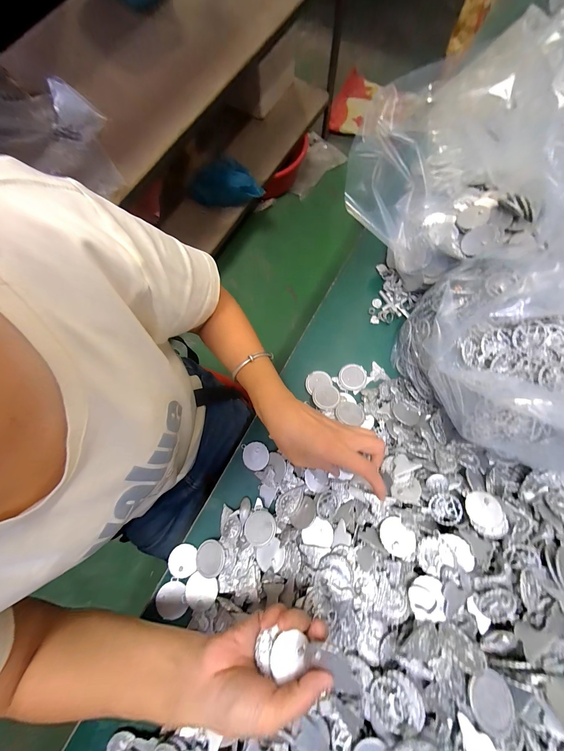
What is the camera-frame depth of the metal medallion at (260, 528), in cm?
33.6
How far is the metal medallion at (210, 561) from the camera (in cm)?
33.4
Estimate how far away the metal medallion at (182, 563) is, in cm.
33.8
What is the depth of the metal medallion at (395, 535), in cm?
29.5
